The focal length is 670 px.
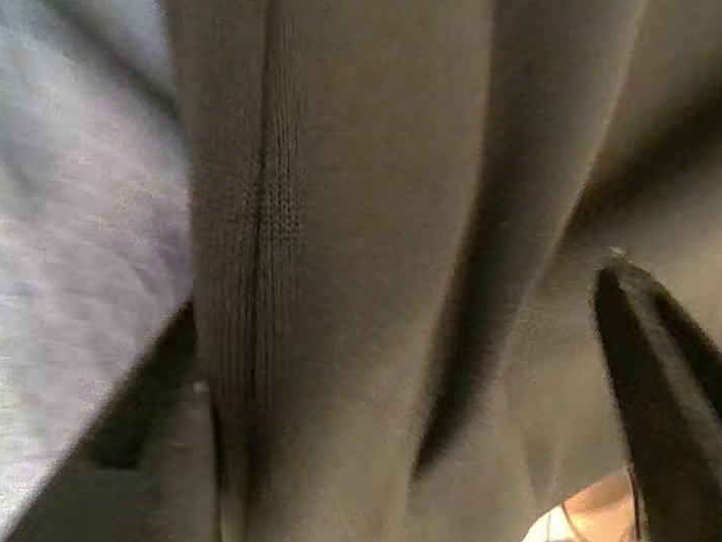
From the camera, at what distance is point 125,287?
0.176 meters

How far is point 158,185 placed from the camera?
170 mm

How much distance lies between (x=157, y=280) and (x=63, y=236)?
29 millimetres

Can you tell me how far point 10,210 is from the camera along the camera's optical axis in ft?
0.504

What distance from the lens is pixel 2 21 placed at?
0.440ft

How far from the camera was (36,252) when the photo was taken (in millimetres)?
161

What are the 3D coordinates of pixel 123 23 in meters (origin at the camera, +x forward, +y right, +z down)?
(0.147, -0.052, -0.054)

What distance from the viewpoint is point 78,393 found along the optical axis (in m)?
0.184

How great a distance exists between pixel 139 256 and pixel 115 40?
0.054 m

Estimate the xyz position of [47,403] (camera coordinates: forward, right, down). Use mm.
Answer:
(180, -85, 36)

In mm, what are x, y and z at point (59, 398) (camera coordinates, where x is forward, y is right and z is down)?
(182, -83, 35)

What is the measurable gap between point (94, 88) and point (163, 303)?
6.1 cm

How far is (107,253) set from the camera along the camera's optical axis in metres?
0.169

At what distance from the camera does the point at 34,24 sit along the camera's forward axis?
0.136 meters

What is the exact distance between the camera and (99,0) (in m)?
0.143
